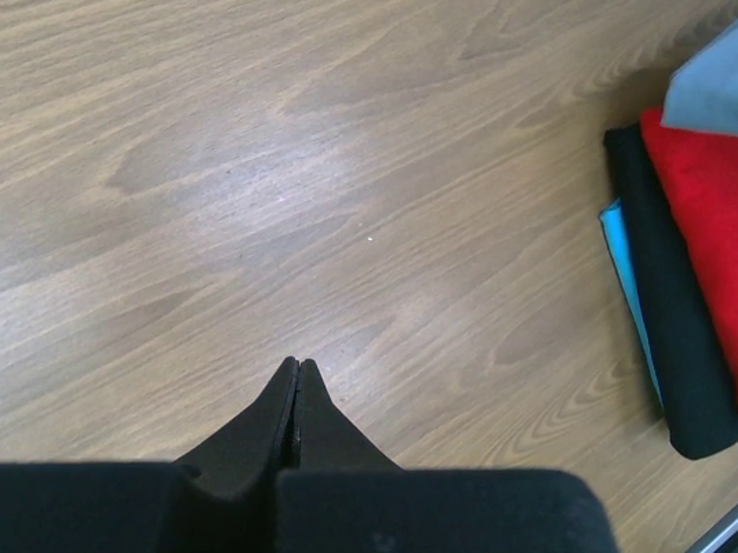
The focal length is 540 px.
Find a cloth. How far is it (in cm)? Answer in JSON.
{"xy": [695, 382], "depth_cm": 39.3}
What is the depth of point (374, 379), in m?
0.35
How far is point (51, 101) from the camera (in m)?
0.27
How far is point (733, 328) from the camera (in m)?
0.38
